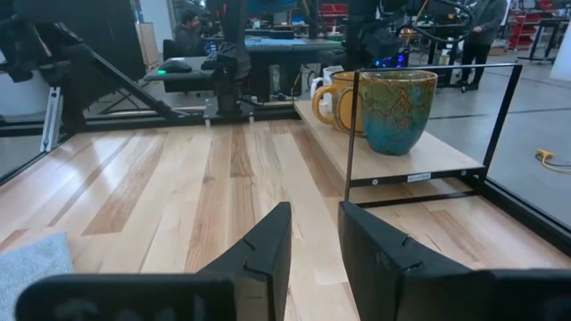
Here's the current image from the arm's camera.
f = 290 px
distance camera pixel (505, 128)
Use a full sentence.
From the lens, pixel (505, 128) is about 315.0 centimetres away.
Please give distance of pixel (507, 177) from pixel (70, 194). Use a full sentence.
The distance of pixel (507, 177) from pixel (70, 194) is about 271.3 centimetres.
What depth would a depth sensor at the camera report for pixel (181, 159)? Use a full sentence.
Along the camera's viewing axis, pixel (181, 159) is 54.6 centimetres out.
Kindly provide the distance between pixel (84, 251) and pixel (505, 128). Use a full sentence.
The Euclidean distance from pixel (84, 251) to pixel (505, 128) measures 389.1 centimetres.
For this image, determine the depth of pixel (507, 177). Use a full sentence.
Pixel (507, 177) has a depth from the camera of 222.4 centimetres.
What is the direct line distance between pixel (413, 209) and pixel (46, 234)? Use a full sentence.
Pixel (413, 209) and pixel (46, 234) are 47.0 centimetres apart.
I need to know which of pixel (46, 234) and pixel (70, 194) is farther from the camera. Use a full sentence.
Of pixel (46, 234) and pixel (70, 194), the one sitting further away is pixel (70, 194).
